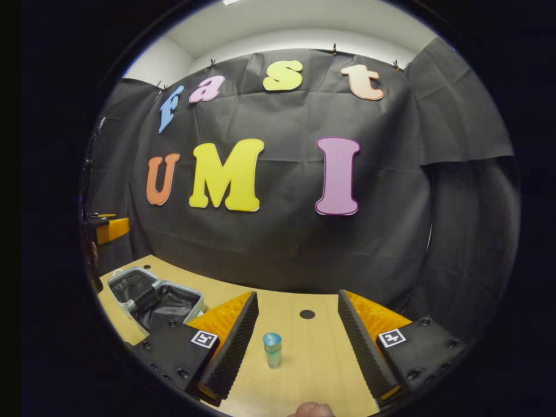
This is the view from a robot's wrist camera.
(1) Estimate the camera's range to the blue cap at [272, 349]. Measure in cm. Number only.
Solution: 27.6
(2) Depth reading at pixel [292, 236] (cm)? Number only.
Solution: 72.3
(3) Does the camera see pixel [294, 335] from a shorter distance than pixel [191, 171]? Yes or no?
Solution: Yes.
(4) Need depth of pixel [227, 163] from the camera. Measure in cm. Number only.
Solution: 75.3
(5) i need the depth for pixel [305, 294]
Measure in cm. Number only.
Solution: 72.2
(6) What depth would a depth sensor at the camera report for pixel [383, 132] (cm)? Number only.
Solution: 63.7
